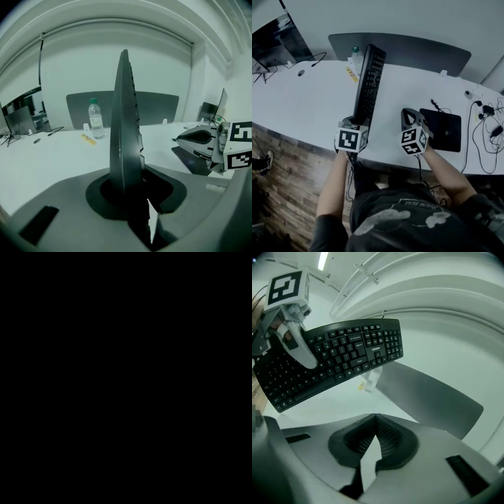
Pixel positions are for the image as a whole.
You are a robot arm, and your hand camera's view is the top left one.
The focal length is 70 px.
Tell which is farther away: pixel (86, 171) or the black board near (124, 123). Pixel (86, 171) is more distant.
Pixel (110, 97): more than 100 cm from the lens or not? nope
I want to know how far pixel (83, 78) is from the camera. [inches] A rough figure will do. It's 23 in away.
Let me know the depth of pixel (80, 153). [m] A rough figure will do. Estimated at 0.32 m.
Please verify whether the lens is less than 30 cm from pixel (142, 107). nope
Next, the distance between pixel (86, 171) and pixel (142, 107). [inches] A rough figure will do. That's roughly 19 in.
